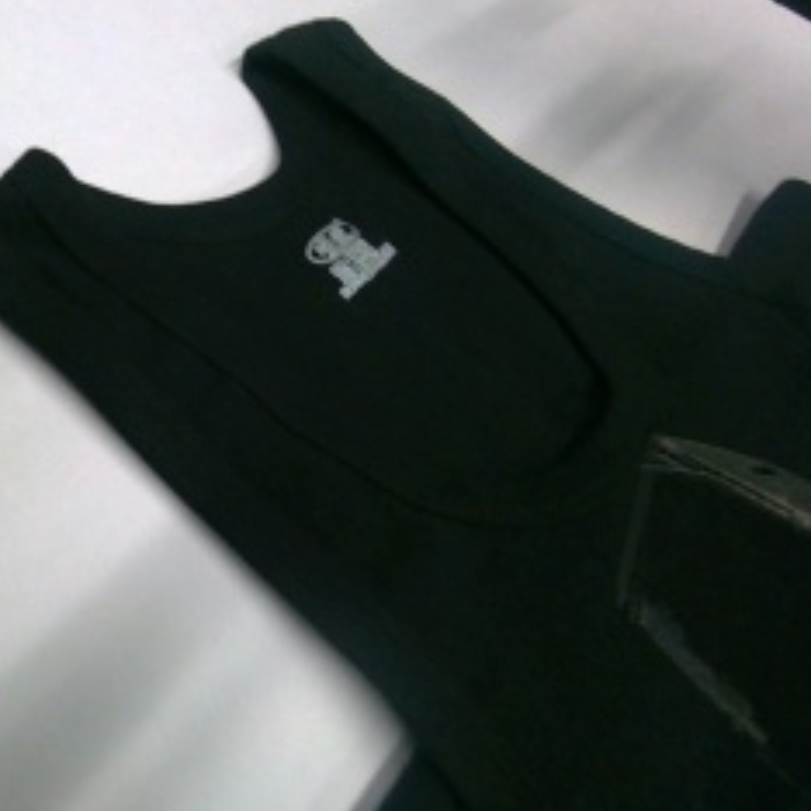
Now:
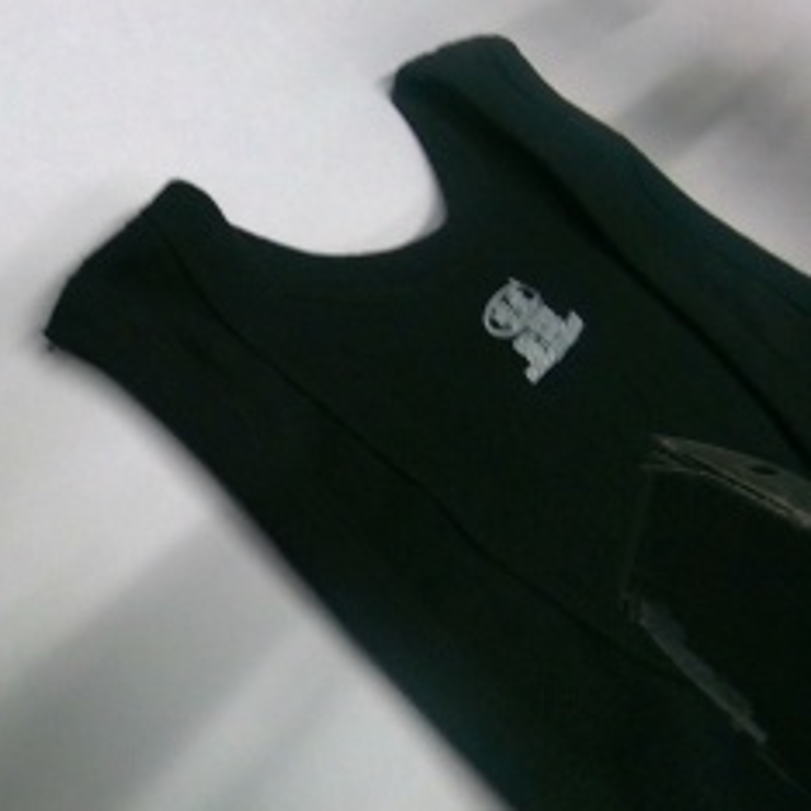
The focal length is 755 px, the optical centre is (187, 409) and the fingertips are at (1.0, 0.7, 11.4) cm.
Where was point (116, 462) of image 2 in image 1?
out of view
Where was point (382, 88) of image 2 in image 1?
[233, 68]
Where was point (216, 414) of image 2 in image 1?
[66, 329]
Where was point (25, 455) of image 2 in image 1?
out of view
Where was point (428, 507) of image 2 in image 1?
[244, 396]
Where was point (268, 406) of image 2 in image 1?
[109, 322]
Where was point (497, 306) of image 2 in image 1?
[319, 240]
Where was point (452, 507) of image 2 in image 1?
[265, 395]
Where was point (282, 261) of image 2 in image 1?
[126, 210]
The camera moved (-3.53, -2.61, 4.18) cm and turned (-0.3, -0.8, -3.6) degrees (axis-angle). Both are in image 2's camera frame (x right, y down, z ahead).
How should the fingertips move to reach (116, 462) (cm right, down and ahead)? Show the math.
Match in image 1: out of view, so can't triangulate
Estimated depth ≈ 15.7 cm
Right of the camera = (x − centre x) × depth ÷ focal length = (116 − 187) × 15.7 ÷ 755 = -1.5 cm
Down from the camera = (y − centre y) × depth ÷ focal length = (462 − 409) × 15.7 ÷ 755 = 1.1 cm
Offset = (right, down, depth) − fingertips = (-1.5, 1.1, 15.7) − (1.0, 0.7, 11.4) = (-2.5, 0.4, 4.3) cm
Between the fingers? no
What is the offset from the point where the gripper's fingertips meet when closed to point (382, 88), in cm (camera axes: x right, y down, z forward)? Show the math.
Match in image 1: (233, 68)
Lens distortion: small
With the camera's turn undone = (233, 68) rotated by (0.3, 0.8, 3.6) degrees = (265, 67)
Parallax in x = 265 − 382 = -117 px
Pixels from centre = 265 − 187 = 78 px
Depth = (focal length × move right − pixels from centre × move ahead) ÷ parallax = (755 × (-3.53) − 78 × 4.18) ÷ (-117) = (-2665.15 − 326.04) ÷ (-117) = -2991.19 ÷ (-117) = 25.6 cm
Right of the camera = (x − centre x) × depth ÷ focal length = (382 − 187) × 25.6 ÷ 755 = 6.6 cm
Down from the camera = (y − centre y) × depth ÷ focal length = (88 − 409) × 25.6 ÷ 755 = -10.9 cm
Offset = (right, down, depth) − fingertips = (6.6, -10.9, 25.6) − (1.0, 0.7, 11.4) = (5.6, -11.6, 14.2) cm
Between the fingers? no
